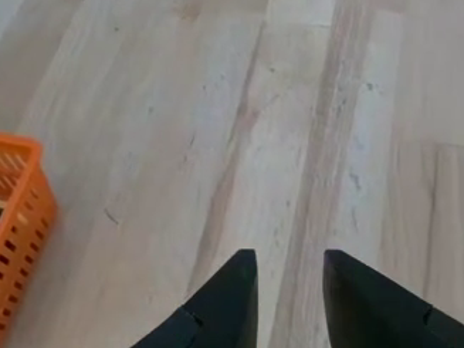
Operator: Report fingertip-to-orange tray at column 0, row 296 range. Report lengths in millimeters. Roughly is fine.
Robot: approximately 175 mm
